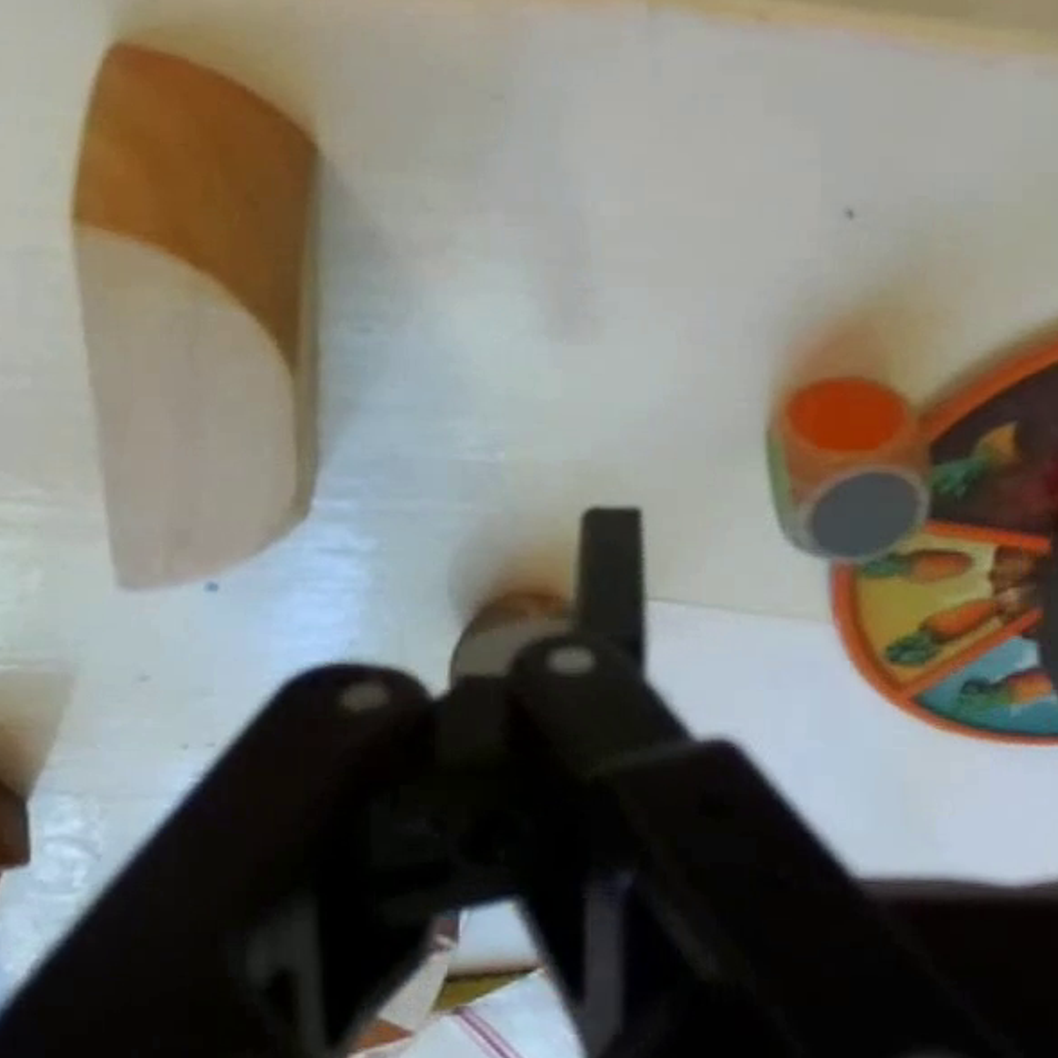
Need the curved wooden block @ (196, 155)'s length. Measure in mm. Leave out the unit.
65
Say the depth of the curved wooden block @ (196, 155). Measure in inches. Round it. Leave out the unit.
6
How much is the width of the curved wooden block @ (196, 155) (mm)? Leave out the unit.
25
